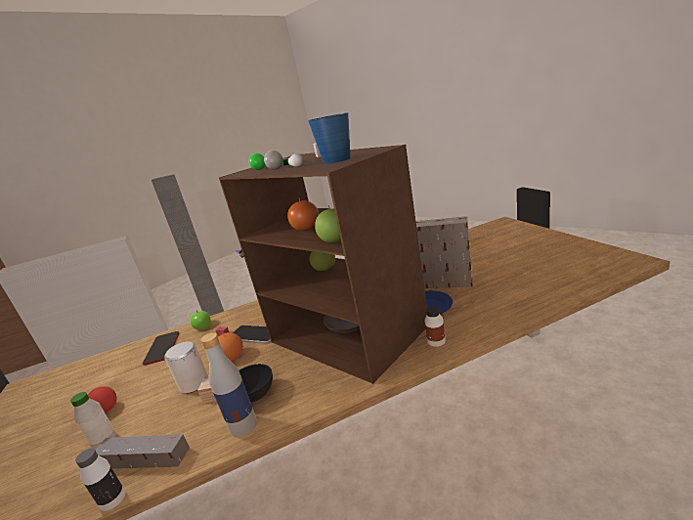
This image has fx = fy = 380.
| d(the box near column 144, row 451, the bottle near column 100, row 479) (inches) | 3.5 |
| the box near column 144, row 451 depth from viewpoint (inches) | 30.5 |
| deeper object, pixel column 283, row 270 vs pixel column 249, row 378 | pixel column 283, row 270 |
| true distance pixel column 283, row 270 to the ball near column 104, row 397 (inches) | 21.1 |
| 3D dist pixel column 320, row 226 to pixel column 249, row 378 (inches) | 17.3 |
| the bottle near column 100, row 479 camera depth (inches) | 27.2 |
